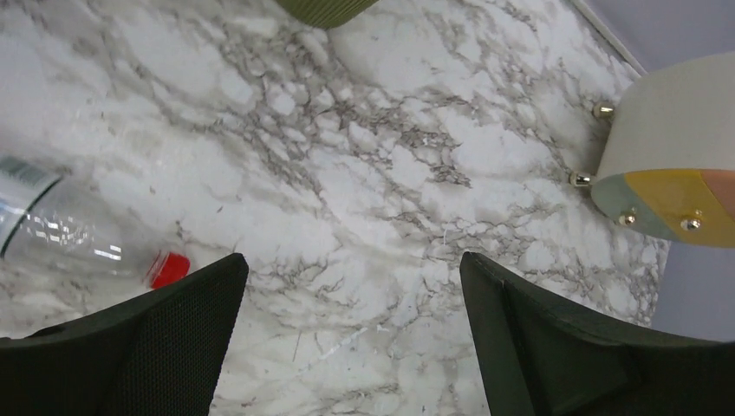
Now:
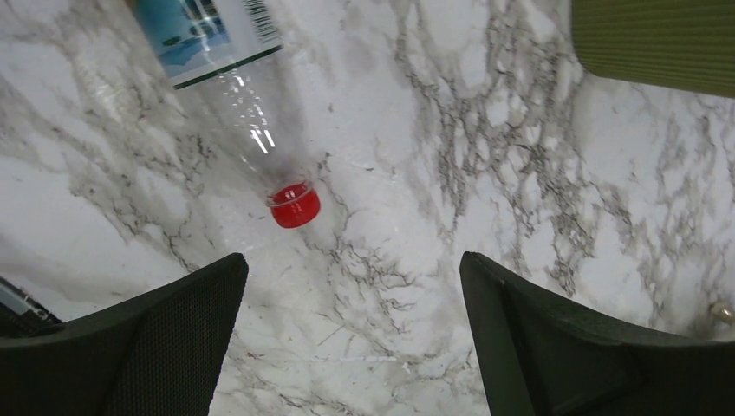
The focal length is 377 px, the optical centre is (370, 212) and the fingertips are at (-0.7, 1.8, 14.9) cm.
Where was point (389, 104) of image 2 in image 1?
[194, 156]
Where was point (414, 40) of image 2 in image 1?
[175, 102]
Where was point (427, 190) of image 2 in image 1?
[278, 192]
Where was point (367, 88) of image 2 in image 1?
[168, 158]
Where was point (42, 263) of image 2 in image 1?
out of view
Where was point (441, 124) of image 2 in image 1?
[247, 141]
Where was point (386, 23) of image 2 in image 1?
[143, 107]
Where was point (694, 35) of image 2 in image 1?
out of view
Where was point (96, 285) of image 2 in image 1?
out of view
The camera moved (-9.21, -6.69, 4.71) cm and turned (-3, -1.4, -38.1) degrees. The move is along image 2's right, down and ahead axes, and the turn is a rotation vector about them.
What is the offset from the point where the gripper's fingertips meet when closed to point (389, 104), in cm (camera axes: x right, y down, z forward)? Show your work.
Same point in image 1: (194, 156)
Lens distortion: small
Without the rotation = (194, 156) rotated by (3, 1.4, 38.1) degrees = (280, 43)
Shift in x = 280 - 389 = -109 px
Pixels from centre = 280 - 370 = -90 px
Depth = (focal length × move right - pixels from centre × move ahead) / shift = (377 × (-9.21) - (-90) × 4.71) / (-109) = (-3472.17 - (-423.9)) / (-109) = -3048.27 / (-109) = 28.0 cm
Right of the camera = (x - centre x) × depth / focal length = (389 - 370) × 28.0 / 377 = 1.4 cm
Down from the camera = (y - centre y) × depth / focal length = (104 - 212) × 28.0 / 377 = -8.0 cm
Offset = (right, down, depth) - fingertips = (1.4, -8.0, 28.0) - (-0.7, 1.8, 14.9) = (2.1, -9.8, 13.1) cm
Between the fingers? no
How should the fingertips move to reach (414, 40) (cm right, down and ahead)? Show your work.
Same point in image 1: (175, 102)
Lens distortion: small
Without the rotation = (175, 102) rotated by (3, 1.4, 38.1) degrees = (298, -14)
Shift in x = 298 - 414 = -116 px
Pixels from centre = 298 - 370 = -72 px
Depth = (focal length × move right - pixels from centre × move ahead) / shift = (377 × (-9.21) - (-72) × 4.71) / (-116) = (-3472.17 - (-339.12)) / (-116) = -3133.05 / (-116) = 27.0 cm
Right of the camera = (x - centre x) × depth / focal length = (414 - 370) × 27.0 / 377 = 3.2 cm
Down from the camera = (y - centre y) × depth / focal length = (40 - 212) × 27.0 / 377 = -12.3 cm
Offset = (right, down, depth) - fingertips = (3.2, -12.3, 27.0) - (-0.7, 1.8, 14.9) = (3.9, -14.1, 12.1) cm
Between the fingers? no
